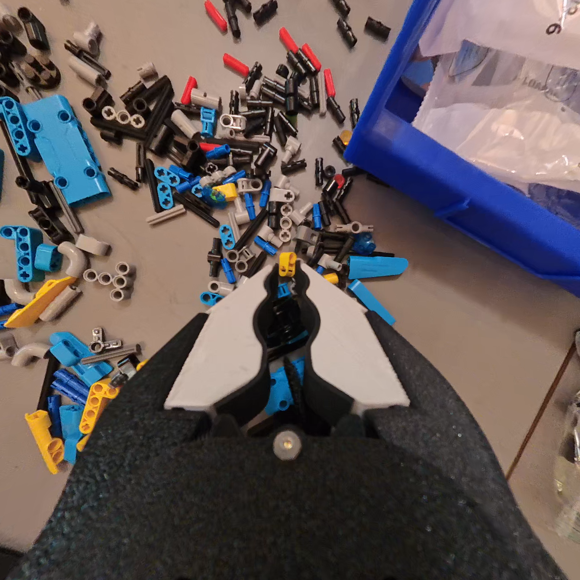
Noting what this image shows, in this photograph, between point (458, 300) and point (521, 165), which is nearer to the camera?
point (521, 165)

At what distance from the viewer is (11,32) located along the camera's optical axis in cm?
13.6

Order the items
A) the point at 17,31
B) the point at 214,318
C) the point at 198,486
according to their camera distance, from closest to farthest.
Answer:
the point at 198,486 < the point at 214,318 < the point at 17,31

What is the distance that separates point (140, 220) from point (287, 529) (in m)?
0.16

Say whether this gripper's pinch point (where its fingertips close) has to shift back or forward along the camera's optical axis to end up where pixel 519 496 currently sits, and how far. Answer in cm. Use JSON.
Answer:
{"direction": "forward", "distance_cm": 3.1}

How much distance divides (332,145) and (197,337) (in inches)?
5.68

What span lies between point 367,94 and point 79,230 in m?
0.20

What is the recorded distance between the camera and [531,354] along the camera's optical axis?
17.7 cm

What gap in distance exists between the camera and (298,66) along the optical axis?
14.8 cm

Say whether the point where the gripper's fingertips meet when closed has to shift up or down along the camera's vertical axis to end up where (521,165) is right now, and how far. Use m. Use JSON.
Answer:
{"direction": "up", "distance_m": 0.045}

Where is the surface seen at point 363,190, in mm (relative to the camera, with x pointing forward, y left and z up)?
(160, -48, 66)

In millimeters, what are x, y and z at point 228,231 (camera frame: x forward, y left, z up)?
(153, 39, 37)

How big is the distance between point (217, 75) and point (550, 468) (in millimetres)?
360

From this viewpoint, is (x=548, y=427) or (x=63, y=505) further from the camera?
(x=548, y=427)

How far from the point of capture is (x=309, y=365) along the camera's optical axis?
0.07m

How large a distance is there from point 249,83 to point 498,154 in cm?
14.2

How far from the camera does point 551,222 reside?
11.8 cm

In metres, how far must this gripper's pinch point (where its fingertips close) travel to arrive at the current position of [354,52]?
0.14

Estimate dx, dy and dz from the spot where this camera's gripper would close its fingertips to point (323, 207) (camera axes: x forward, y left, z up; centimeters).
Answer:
(0.1, -2.2, 3.7)

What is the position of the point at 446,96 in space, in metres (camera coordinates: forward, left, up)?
(0.140, -0.090, 0.112)

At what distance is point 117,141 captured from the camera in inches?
5.56

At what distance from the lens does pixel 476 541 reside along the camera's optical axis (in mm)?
40

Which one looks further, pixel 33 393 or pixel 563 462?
pixel 563 462

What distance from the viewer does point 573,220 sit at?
146 mm

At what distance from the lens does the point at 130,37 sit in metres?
0.14

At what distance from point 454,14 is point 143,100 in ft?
0.55

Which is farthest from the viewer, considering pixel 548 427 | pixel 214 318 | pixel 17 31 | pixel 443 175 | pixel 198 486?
pixel 548 427
